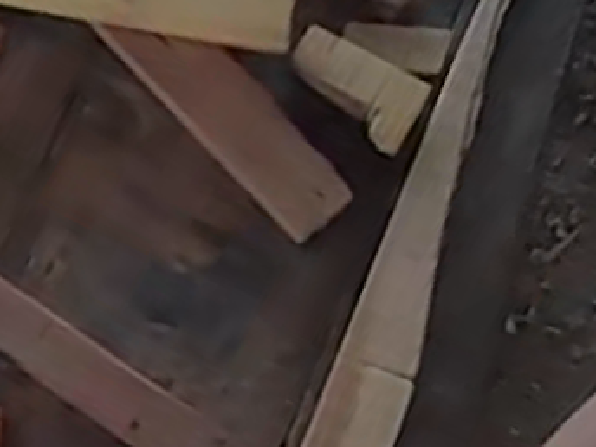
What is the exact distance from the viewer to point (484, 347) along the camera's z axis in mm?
1678

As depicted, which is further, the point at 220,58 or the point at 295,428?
the point at 220,58

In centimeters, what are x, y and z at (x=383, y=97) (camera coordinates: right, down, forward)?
(7.7, -11.3, 105.5)

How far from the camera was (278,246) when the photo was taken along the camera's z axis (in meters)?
1.02

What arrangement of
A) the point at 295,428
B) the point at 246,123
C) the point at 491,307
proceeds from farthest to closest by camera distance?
the point at 491,307
the point at 246,123
the point at 295,428

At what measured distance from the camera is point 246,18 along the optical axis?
107.5 cm

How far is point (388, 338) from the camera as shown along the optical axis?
3.190ft

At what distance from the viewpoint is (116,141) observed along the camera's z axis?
105.9cm

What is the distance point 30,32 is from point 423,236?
0.41m

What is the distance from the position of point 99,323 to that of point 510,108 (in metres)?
0.43

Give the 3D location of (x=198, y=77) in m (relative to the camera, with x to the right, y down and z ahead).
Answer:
(-0.091, -0.134, 1.074)

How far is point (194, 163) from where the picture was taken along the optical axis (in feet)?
3.46

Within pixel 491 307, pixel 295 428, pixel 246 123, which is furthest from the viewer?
pixel 491 307

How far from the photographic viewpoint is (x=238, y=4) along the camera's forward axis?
1079mm

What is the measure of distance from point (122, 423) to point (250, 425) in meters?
0.10

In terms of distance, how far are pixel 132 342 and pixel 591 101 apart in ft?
3.64

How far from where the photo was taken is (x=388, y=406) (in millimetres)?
948

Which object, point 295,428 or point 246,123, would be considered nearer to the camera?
point 295,428

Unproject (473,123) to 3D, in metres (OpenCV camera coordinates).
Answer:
(0.160, -0.091, 1.070)

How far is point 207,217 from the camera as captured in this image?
1035mm

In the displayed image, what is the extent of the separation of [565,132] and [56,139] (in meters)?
1.01

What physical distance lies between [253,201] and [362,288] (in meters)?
0.13
